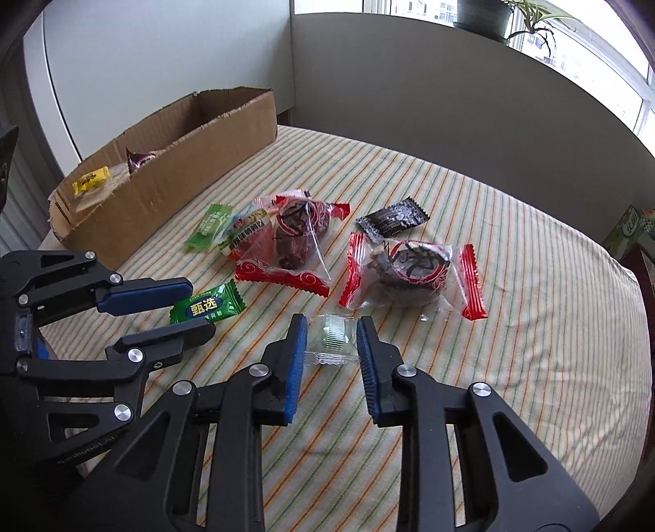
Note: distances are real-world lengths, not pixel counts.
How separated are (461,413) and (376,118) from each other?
2.281ft

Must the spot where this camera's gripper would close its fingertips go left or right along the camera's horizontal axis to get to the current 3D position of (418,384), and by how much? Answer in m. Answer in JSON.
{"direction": "right", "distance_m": 0.029}

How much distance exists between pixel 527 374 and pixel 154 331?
21.1 cm

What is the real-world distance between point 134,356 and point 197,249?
0.354 feet

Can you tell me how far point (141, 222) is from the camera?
158mm

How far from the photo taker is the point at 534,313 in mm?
135

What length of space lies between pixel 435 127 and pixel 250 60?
0.489m

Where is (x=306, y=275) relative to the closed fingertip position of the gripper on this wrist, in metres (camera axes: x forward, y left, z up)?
(0.009, 0.013, 0.027)

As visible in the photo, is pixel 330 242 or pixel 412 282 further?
pixel 330 242

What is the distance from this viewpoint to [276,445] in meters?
0.096

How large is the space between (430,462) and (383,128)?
71.3 cm

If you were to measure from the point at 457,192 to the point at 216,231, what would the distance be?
214 millimetres

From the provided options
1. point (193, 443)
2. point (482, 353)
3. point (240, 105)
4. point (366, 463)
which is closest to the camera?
point (193, 443)

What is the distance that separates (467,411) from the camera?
0.063 meters

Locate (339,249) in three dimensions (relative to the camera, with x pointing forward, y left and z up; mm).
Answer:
(172, -8, 6)

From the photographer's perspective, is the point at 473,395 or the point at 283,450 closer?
the point at 473,395

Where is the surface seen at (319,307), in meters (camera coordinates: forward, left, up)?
(0.146, 0.005, -0.029)

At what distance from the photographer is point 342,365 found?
124 mm

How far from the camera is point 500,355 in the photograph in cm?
12.1

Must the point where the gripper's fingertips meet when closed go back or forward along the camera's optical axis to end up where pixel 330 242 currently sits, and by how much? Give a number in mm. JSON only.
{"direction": "forward", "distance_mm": 46}

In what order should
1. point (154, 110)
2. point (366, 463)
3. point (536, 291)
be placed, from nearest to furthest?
point (366, 463) < point (536, 291) < point (154, 110)

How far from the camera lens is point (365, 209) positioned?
0.642ft

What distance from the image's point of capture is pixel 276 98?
600mm

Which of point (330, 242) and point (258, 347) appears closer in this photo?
point (258, 347)

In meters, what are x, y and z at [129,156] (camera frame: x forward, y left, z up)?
(0.145, 0.161, 0.082)

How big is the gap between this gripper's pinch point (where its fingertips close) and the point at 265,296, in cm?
4.6

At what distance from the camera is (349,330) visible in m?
0.123
